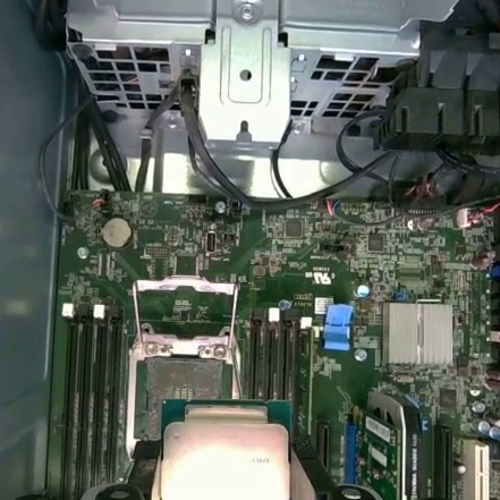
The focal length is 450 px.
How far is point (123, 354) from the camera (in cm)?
30.7
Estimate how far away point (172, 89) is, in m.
0.293
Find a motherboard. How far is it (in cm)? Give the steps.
Pixel: (341, 312)
Edges: (54, 344), (485, 366)
Size in the image = √((485 - 54)² + (366 - 344)²) = 432 px
True size ≈ 29.7 cm
Depth = focal length × true size / size in the image = 450 × 29.7 / 432 = 30.9 cm
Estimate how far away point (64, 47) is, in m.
0.286
